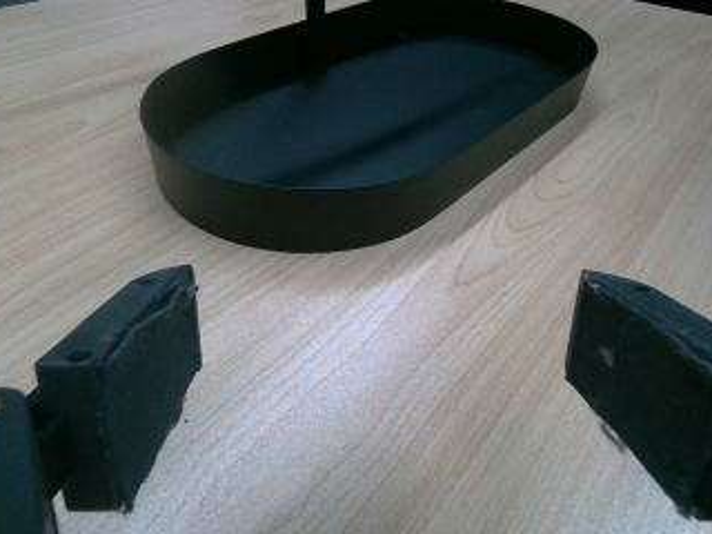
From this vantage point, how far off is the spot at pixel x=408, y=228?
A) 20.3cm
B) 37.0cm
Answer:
A
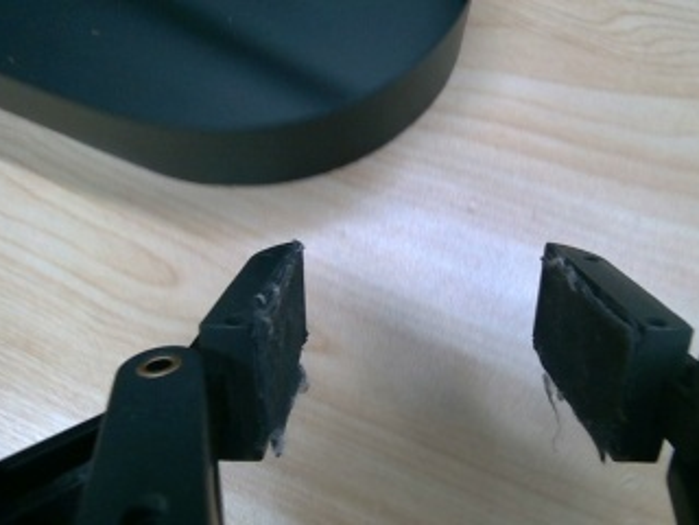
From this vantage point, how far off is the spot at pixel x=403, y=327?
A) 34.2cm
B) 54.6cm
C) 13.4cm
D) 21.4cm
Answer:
C
